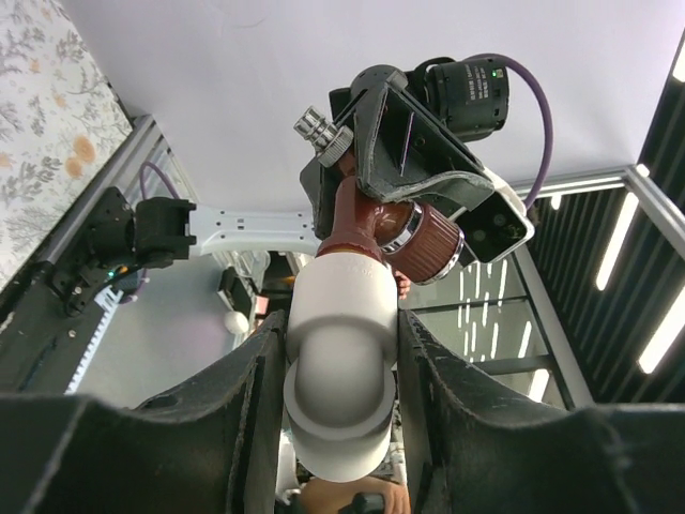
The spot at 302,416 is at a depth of 12.0 centimeters.
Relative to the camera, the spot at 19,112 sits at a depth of 49.4 centimeters.
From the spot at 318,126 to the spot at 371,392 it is 14.6 centimeters.
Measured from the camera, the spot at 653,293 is 279.3 centimeters away.
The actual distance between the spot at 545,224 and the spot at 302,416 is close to 465.9 centimeters.
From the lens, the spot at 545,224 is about 429.3 centimeters away.
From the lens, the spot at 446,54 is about 70.4 centimeters away.
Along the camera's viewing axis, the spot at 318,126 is 21.7 centimeters out.
